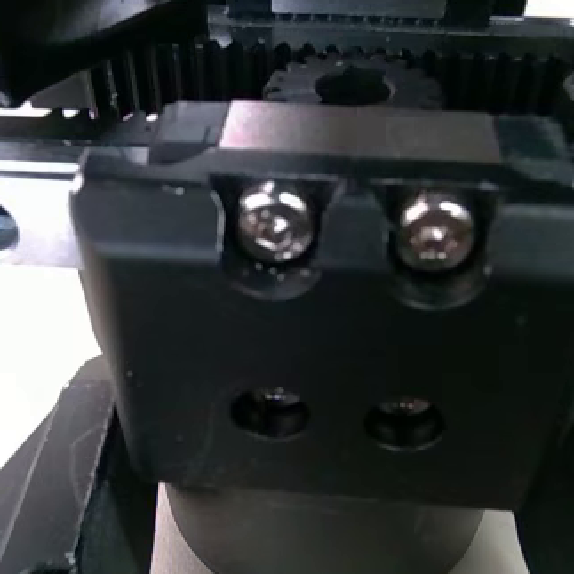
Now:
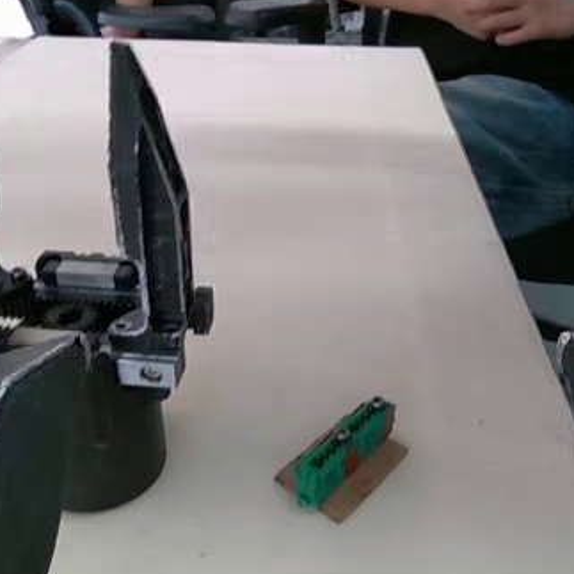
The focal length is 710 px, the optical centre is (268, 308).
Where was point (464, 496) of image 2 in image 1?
out of view
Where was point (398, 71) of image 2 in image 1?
out of view
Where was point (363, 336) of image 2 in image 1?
out of view
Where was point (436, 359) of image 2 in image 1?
out of view
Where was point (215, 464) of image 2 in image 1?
out of view
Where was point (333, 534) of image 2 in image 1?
out of view
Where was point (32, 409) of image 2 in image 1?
on the gripper
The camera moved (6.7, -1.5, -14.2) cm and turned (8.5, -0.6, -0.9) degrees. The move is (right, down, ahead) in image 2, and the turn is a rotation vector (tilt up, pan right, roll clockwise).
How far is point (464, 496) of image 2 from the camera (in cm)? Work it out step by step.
Same point in image 1: out of view, so can't triangulate
Estimated depth ≈ 23.3 cm
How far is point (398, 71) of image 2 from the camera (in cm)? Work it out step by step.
Same point in image 1: out of view, so can't triangulate
Estimated depth ≈ 64.4 cm
